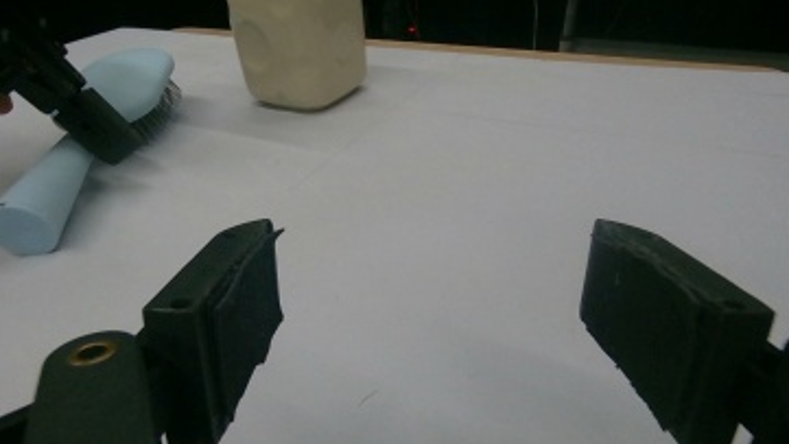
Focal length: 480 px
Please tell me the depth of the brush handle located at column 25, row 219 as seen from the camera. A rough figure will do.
The brush handle located at column 25, row 219 has a depth from the camera of 22 centimeters.
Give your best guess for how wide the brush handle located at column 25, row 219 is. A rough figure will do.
The brush handle located at column 25, row 219 measures 3 centimeters across.
